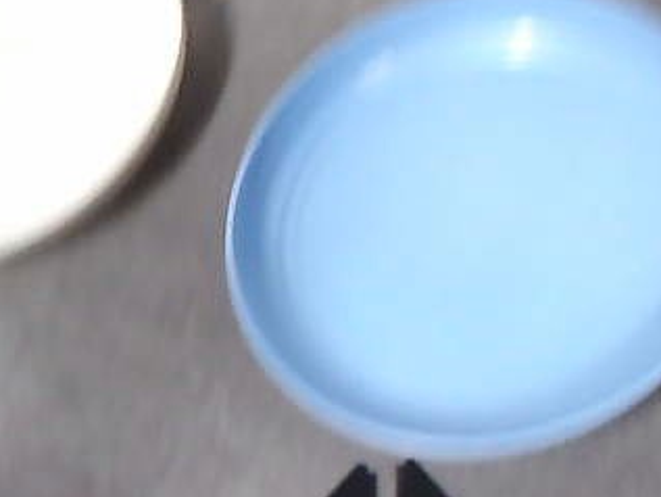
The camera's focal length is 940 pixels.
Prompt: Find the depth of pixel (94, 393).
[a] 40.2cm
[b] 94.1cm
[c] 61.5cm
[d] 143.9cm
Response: [a] 40.2cm

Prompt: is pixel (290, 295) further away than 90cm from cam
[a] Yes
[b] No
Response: [b] No

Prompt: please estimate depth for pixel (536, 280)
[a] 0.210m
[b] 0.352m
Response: [b] 0.352m

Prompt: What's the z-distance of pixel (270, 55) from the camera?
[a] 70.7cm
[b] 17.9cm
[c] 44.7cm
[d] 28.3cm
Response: [c] 44.7cm

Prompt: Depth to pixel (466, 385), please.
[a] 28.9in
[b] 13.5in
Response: [b] 13.5in

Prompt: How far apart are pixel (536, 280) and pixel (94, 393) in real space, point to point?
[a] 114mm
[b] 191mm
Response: [b] 191mm

